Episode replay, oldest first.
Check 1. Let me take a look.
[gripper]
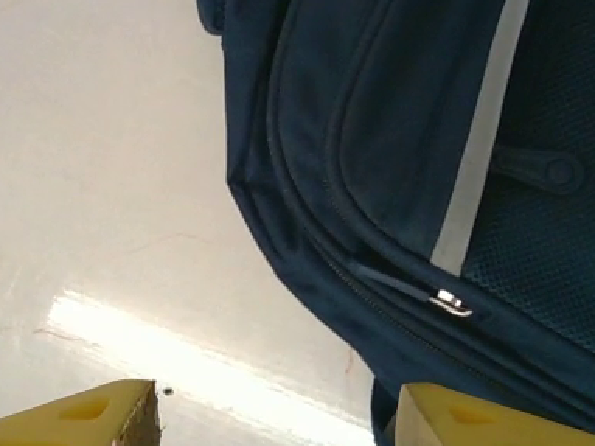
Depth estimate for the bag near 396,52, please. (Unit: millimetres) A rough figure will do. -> 198 millimeters
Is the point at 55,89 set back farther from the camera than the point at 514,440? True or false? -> true
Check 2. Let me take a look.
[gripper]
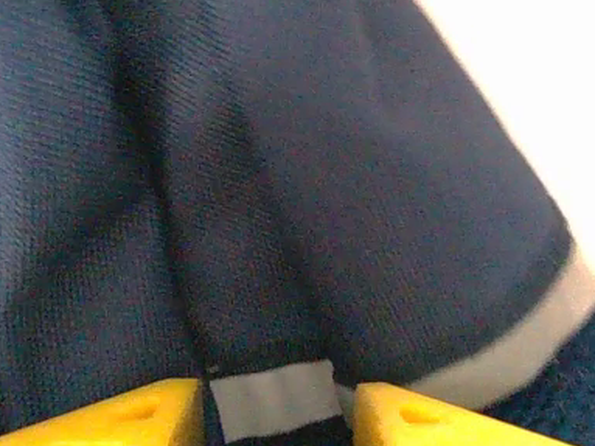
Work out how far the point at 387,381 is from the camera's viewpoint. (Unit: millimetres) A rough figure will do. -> 97 millimeters
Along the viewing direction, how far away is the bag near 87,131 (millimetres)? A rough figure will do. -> 88 millimeters
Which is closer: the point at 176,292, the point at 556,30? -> the point at 176,292
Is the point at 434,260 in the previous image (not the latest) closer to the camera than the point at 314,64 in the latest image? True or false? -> false
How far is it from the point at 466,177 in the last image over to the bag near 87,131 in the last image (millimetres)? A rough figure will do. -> 59 millimeters
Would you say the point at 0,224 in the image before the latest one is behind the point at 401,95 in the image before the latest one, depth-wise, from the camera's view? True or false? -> true
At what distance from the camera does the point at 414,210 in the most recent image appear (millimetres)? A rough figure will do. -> 96 millimeters
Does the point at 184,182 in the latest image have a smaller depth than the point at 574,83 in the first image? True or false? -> true
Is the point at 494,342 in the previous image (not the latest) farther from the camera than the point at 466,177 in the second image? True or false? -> true
